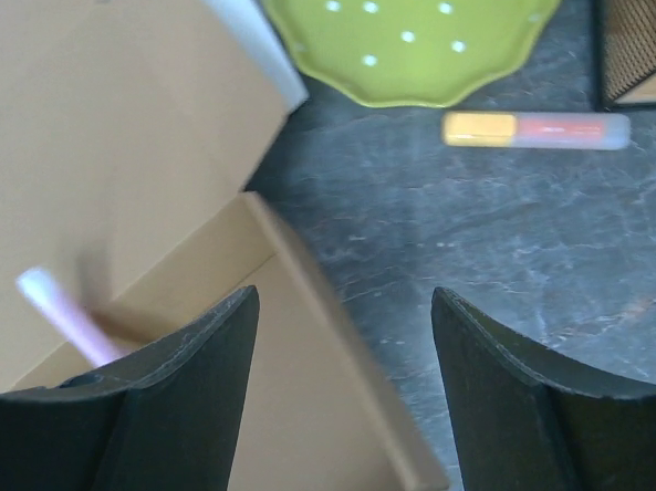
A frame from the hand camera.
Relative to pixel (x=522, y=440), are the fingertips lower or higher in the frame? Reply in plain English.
In the frame, the fingertips appear higher than pixel (x=522, y=440).

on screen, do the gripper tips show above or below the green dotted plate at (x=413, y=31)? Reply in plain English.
The gripper tips appear below the green dotted plate at (x=413, y=31) in the picture.

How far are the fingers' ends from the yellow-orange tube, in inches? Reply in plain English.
The yellow-orange tube sits 7.9 in from the gripper's fingertips.

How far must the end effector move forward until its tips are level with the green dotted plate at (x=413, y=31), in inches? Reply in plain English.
The along-axis distance from the fingertips to the green dotted plate works out to 8.5 in.

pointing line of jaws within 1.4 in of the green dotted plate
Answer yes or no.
No.

